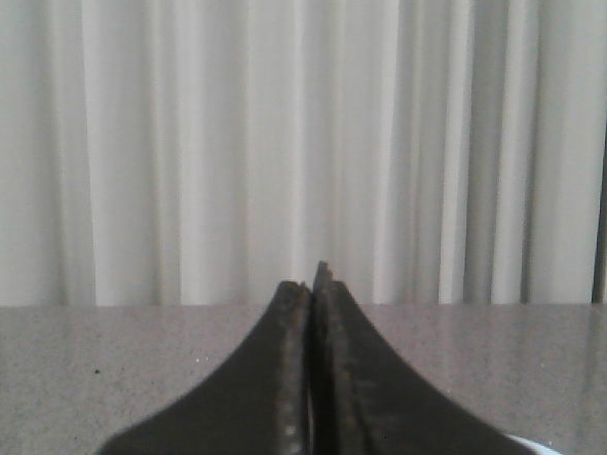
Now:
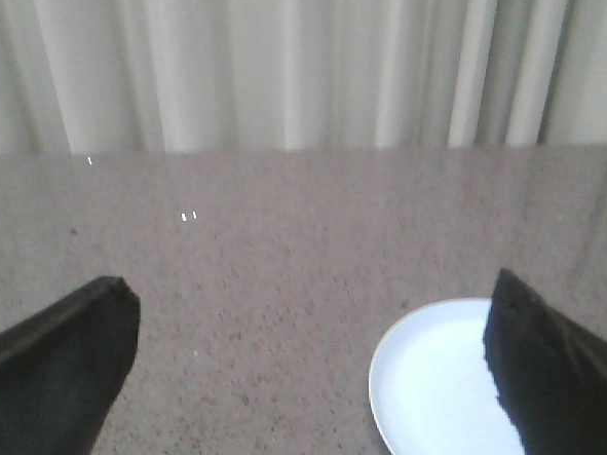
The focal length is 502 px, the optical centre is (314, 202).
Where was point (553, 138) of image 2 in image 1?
[534, 297]
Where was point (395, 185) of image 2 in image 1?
[392, 333]
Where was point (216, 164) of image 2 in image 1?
[228, 315]
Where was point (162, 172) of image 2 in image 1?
[179, 321]
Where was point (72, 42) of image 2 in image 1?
[116, 210]
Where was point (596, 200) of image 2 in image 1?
[575, 348]
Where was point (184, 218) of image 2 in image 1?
[197, 359]
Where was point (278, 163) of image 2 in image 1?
hidden
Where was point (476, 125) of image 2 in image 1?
[462, 284]
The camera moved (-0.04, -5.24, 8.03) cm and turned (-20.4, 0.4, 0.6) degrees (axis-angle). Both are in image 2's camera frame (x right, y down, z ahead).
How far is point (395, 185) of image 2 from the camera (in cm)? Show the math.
Same point in image 1: (392, 333)
Lens distortion: small
Corrected for the turn = (392, 333) rotated by (20.4, -0.4, -0.6) degrees = (387, 150)
Parallax in y = 150 - 185 = -35 px
Pixels from centre = 150 - 202 = -52 px
Depth = (focal length * move down - pixels from centre * move ahead) / parallax = (502 * (-5.24) - (-52) * 8.03) / (-35) = (-2630.48 - (-417.56)) / (-35) = -2212.92 / (-35) = 63.2 cm
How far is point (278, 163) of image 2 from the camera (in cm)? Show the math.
Same point in image 1: hidden, so can't triangulate
Depth by eye: about 68.7 cm
